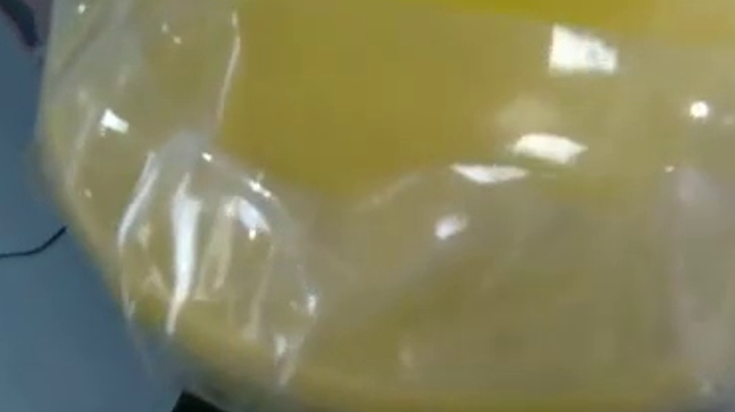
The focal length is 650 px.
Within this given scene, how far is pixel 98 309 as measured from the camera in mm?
1250

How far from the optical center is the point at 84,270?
1.311 m

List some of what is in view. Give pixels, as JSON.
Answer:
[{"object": "yellow lid", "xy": [486, 165]}]

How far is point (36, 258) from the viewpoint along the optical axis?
4.441ft

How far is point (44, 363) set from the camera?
1213mm

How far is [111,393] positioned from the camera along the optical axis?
45.12 inches
